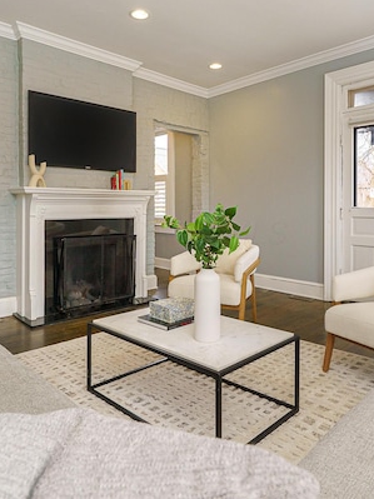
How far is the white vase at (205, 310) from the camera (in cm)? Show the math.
Edges: (207, 268), (207, 343)
Actual size ≈ 36.6 cm
Apparent size = 343 − 268 = 75 px
Focal length ≈ 390 px
Distance from the camera = focal length × actual size ÷ apparent size = 390 × 36.6 ÷ 75 = 190.3 cm
